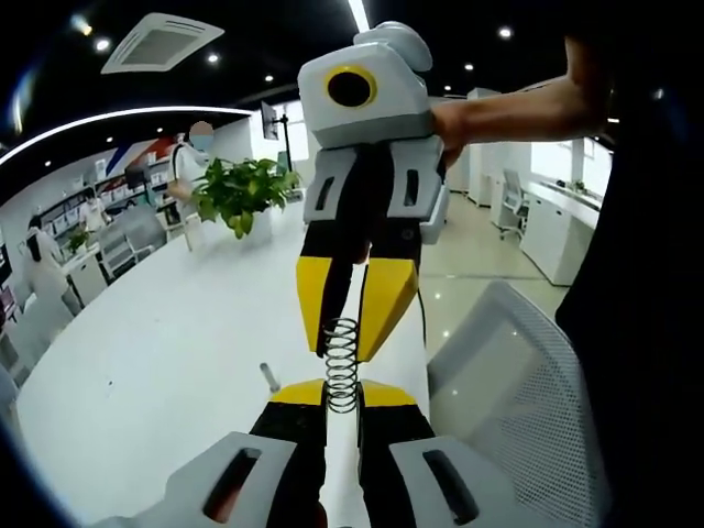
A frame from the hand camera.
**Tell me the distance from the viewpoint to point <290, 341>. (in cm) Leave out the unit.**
38.3

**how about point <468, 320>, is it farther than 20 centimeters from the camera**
yes

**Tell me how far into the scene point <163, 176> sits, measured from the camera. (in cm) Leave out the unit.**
375.0

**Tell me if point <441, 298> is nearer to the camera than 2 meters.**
yes

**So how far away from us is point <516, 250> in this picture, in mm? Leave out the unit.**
2299

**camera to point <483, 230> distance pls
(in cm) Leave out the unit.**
289.9

